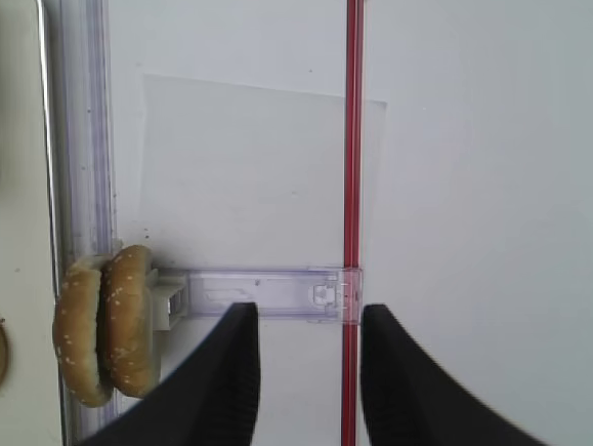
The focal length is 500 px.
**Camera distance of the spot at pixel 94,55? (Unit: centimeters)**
approximately 32.0 centimeters

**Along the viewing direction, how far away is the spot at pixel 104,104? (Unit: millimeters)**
approximately 325 millimeters

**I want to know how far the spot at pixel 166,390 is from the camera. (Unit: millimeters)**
approximately 82 millimeters

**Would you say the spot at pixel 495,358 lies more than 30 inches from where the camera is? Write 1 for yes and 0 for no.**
0

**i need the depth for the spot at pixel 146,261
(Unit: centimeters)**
approximately 29.0 centimeters

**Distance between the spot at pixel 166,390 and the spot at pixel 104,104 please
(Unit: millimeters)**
approximately 283 millimeters

